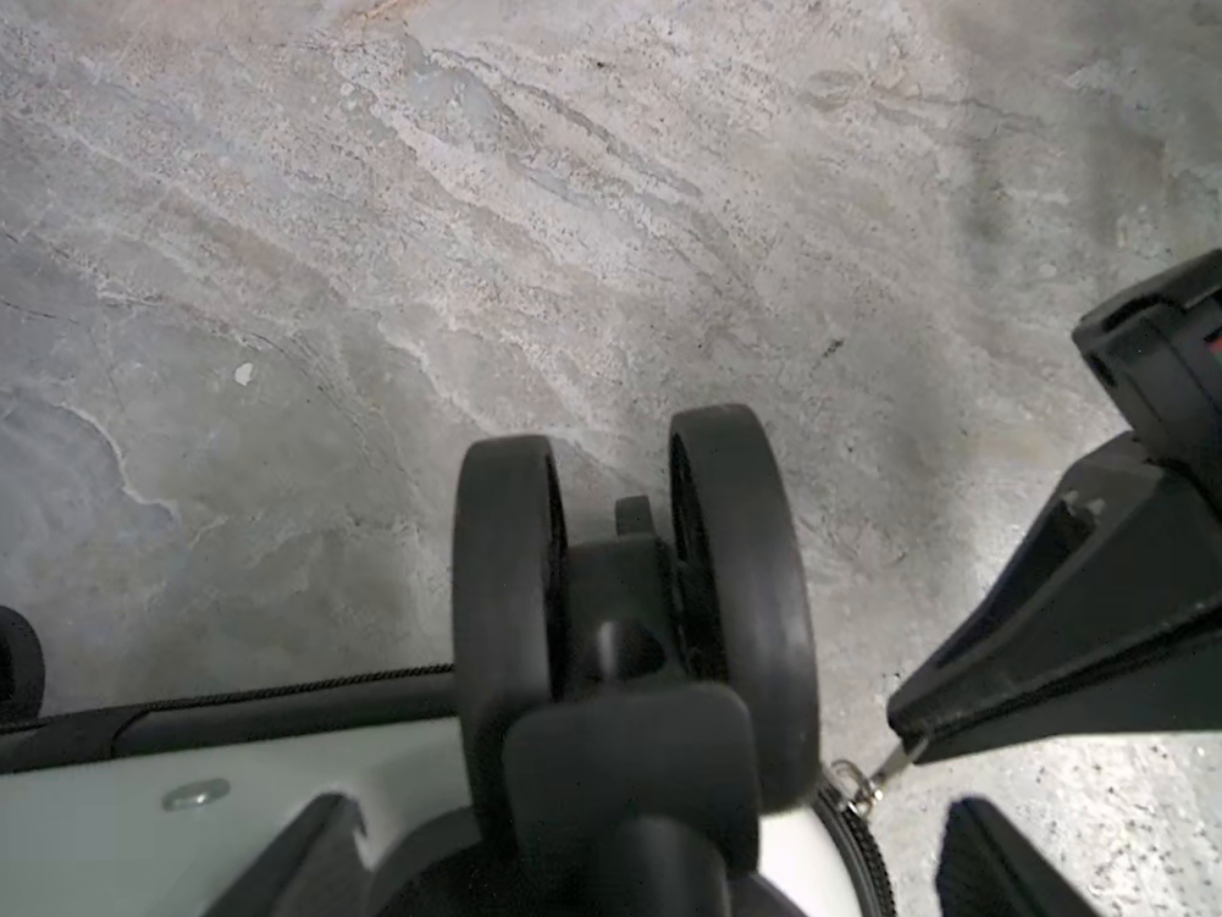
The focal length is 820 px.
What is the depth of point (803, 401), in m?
0.317
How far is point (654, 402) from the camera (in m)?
0.320
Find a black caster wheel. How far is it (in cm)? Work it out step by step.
Pixel: (504, 644)
Opposite edges: (453, 642), (560, 642)
Size in the image = 560 - 453 = 107 px
Physical size ≈ 1.5 cm
Depth = focal length * physical size / size in the image = 820 * 1.5 / 107 = 11.5 cm
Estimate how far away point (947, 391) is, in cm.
31.5
